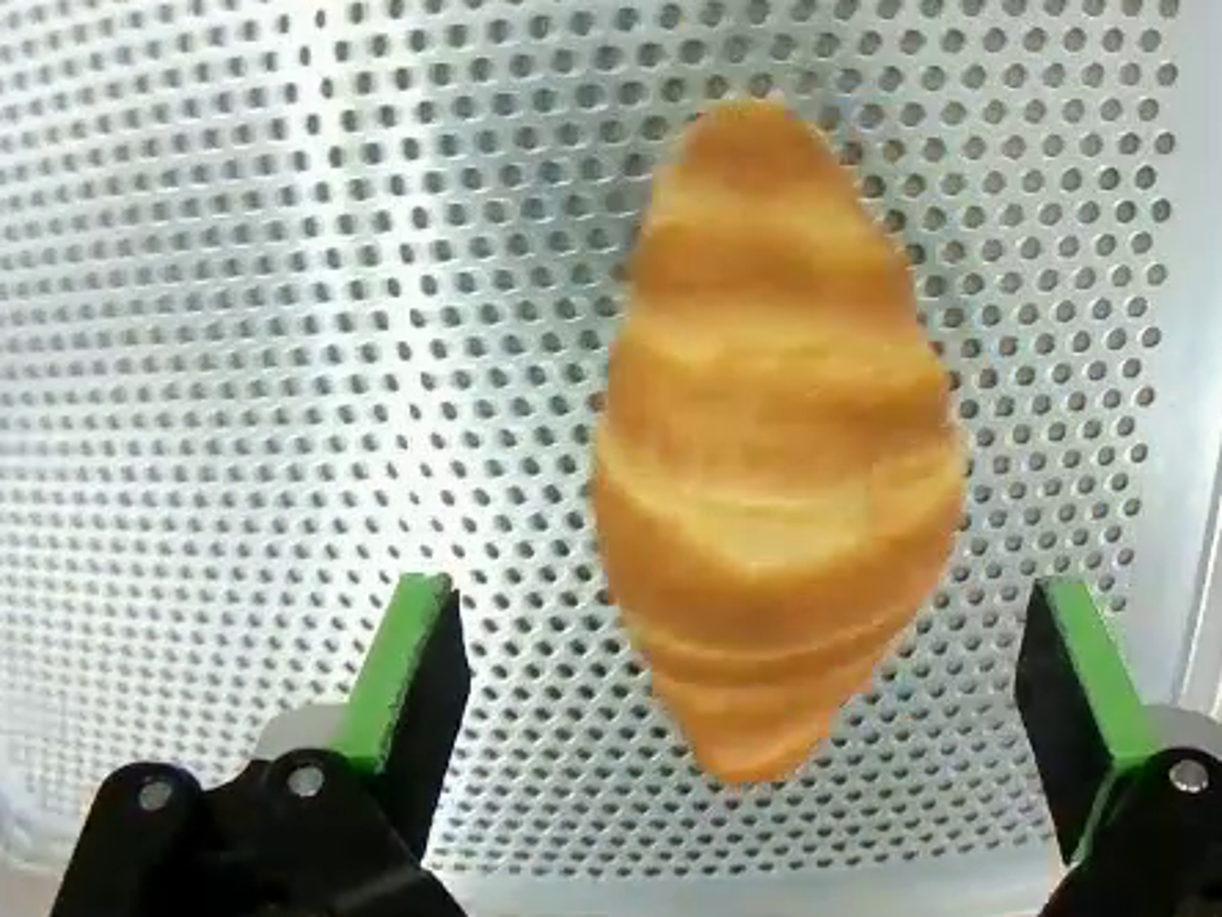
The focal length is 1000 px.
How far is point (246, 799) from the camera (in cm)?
8.5
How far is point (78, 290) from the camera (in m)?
0.196
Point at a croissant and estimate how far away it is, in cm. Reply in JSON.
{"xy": [769, 494], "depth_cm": 15.9}
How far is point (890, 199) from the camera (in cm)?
19.2
